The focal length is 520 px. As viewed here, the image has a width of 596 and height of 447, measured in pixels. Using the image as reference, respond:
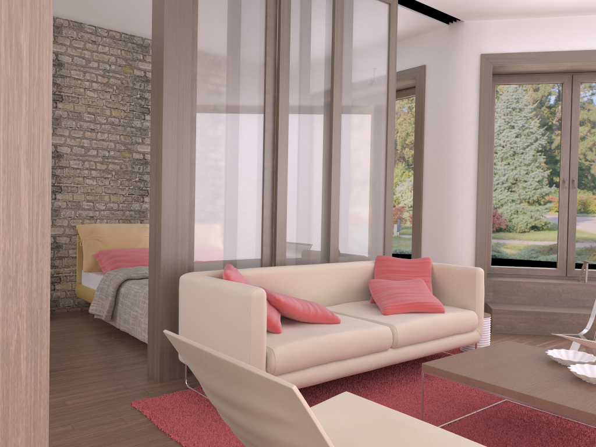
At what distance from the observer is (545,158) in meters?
5.74

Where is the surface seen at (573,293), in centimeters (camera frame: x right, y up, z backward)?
(286, -73, -537)

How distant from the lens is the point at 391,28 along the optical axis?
4817mm

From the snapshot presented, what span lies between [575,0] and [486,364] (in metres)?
4.03

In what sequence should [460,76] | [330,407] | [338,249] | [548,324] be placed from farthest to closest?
[460,76] > [548,324] > [338,249] > [330,407]

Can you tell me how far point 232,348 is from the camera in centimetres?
284

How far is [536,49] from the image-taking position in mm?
5396

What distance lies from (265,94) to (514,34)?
10.00 ft

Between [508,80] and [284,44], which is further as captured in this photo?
[508,80]

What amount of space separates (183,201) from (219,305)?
2.98 feet

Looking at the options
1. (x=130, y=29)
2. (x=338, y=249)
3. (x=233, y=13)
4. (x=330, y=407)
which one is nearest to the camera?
(x=330, y=407)

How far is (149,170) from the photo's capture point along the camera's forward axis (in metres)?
6.34

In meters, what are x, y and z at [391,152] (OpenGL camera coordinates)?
(0.88, 0.67, -4.86)

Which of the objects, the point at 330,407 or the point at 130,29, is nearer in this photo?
the point at 330,407

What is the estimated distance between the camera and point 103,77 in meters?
5.96

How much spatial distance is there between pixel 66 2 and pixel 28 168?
561 centimetres

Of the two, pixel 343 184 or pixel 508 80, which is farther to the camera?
pixel 508 80

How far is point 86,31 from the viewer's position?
19.1 ft

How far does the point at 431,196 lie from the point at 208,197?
3007mm

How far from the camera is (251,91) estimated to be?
3.99m

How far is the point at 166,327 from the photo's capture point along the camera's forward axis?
3466 mm

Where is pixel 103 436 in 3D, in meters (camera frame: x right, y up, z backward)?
(-0.99, -1.08, -2.62)

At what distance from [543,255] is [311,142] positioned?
3.17 m
